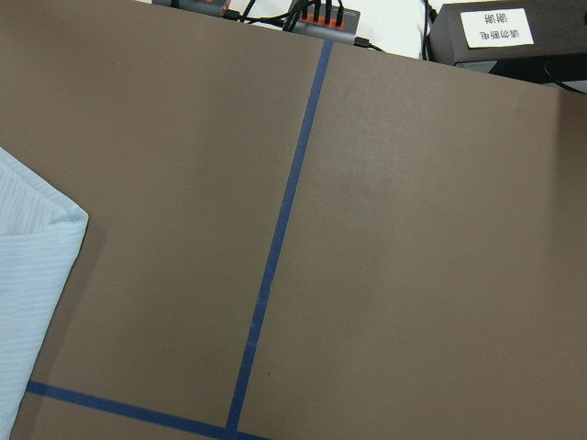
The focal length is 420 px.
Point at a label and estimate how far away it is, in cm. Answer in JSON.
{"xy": [500, 27], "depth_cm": 50.4}
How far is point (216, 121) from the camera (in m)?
0.433
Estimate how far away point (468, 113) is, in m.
0.440
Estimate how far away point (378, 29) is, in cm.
57.1
